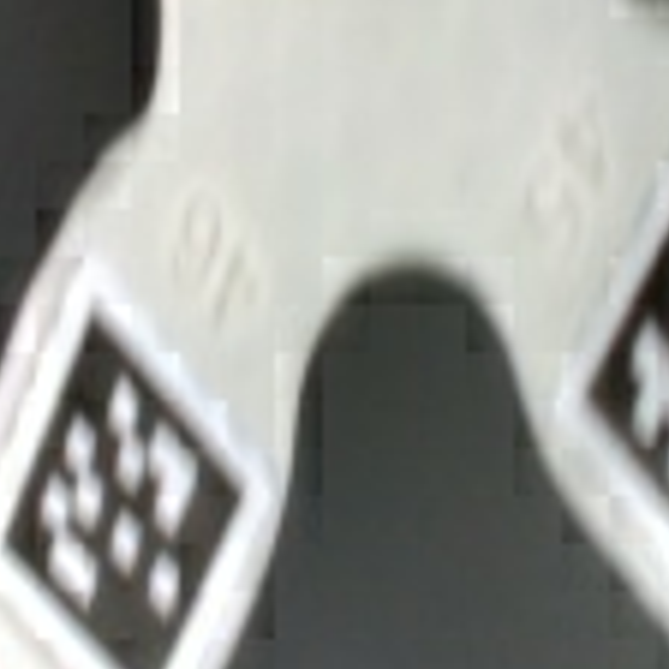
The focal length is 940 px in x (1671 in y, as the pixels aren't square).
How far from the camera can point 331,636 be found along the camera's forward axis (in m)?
0.151

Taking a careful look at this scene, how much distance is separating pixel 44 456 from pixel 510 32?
0.053 m

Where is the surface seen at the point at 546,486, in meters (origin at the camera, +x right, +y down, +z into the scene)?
(0.032, 0.013, 0.144)

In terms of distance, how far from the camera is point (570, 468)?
9.7 cm

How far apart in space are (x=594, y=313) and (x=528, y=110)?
0.014 m

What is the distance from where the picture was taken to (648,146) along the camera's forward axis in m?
0.089

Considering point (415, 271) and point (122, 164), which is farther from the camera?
point (415, 271)

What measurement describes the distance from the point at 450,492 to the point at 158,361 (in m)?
0.061

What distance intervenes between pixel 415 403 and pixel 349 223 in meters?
0.052

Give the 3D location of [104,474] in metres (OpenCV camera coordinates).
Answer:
(-0.024, 0.008, 0.100)

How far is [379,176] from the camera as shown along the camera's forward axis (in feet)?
0.297

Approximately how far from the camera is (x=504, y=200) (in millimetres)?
90

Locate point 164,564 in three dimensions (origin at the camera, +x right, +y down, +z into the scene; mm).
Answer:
(-18, 14, 102)

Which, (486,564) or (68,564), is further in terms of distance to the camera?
(486,564)

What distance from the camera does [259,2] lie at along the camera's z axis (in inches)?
3.44

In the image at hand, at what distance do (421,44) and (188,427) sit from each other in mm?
33

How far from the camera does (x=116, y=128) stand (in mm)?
132

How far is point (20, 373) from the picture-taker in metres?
0.097

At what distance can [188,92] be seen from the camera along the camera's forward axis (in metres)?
0.090

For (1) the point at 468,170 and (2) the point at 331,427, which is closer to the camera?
(1) the point at 468,170
